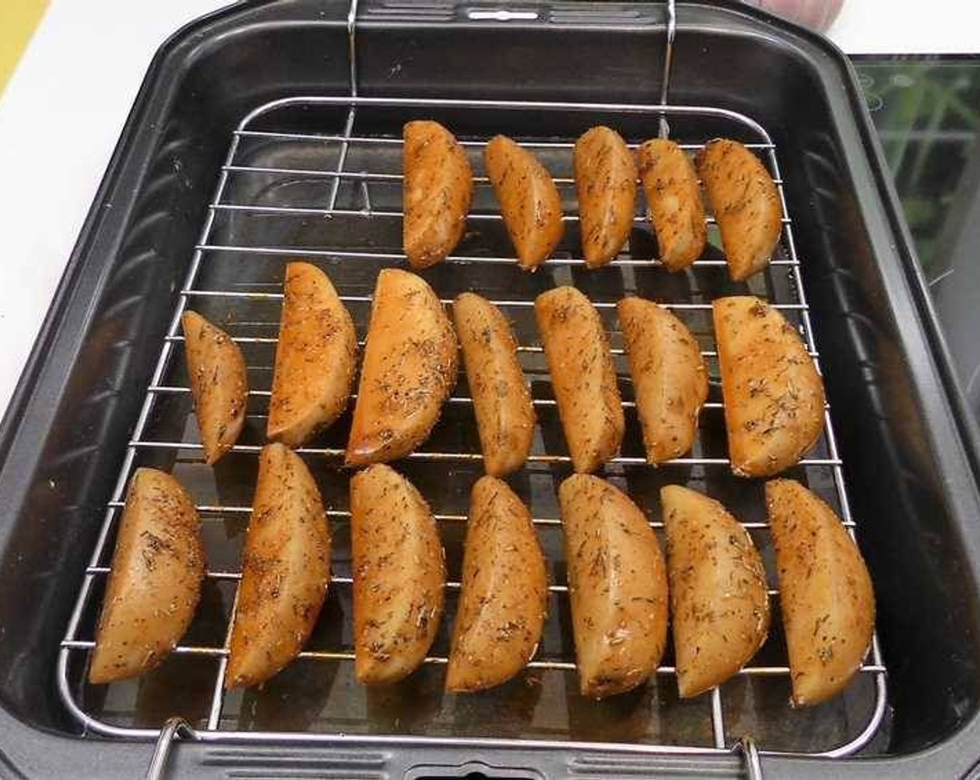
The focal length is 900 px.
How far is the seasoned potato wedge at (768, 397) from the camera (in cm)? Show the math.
Endpoints: (750, 296), (771, 476)
Real size ≈ 6.9 cm
Apparent size = √((771 − 750)² + (476 − 296)²) = 181 px
Distance from the camera = focal length × real size ÷ apparent size = 900 × 6.9 ÷ 181 = 34.3 cm
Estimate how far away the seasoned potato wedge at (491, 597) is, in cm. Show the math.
Endpoints: (503, 480), (474, 692)
Real size ≈ 6.9 cm
Apparent size = √((503 − 474)² + (692 − 480)²) = 214 px
Distance from the camera = focal length × real size ÷ apparent size = 900 × 6.9 ÷ 214 = 29.0 cm
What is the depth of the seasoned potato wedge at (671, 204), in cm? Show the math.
Endpoints: (656, 138), (688, 267)
Real size ≈ 6.1 cm
Apparent size = √((688 − 656)² + (267 − 138)²) = 133 px
Distance from the camera = focal length × real size ÷ apparent size = 900 × 6.1 ÷ 133 = 41.3 cm
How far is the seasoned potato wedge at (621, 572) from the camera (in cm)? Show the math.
Endpoints: (597, 476), (619, 693)
Real size ≈ 7.1 cm
Apparent size = √((619 − 597)² + (693 − 476)²) = 218 px
Distance from the camera = focal length × real size ÷ apparent size = 900 × 7.1 ÷ 218 = 29.3 cm
